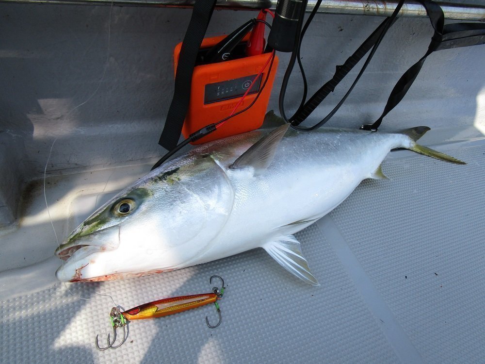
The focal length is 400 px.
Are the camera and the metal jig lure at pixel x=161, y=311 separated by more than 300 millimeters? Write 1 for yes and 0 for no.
1
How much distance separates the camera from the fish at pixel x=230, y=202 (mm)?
608 millimeters
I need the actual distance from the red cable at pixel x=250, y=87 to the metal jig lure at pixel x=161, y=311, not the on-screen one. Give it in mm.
377 millimeters
